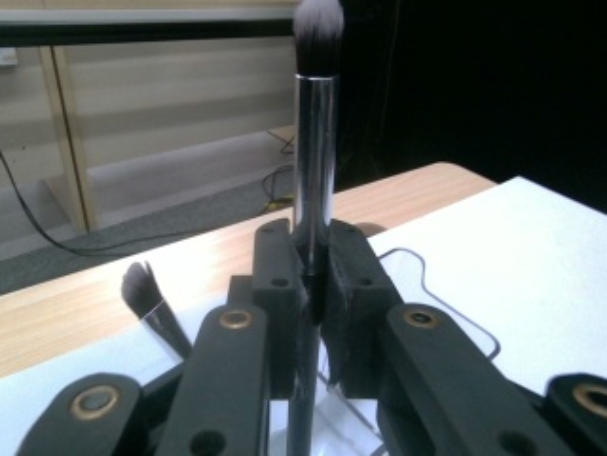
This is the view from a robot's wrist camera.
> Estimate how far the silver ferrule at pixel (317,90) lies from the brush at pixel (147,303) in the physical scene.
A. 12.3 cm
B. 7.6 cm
B
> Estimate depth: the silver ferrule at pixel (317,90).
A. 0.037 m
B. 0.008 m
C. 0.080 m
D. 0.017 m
C
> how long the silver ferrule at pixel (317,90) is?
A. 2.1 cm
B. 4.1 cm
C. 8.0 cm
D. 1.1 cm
B
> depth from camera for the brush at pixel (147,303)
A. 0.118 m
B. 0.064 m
A
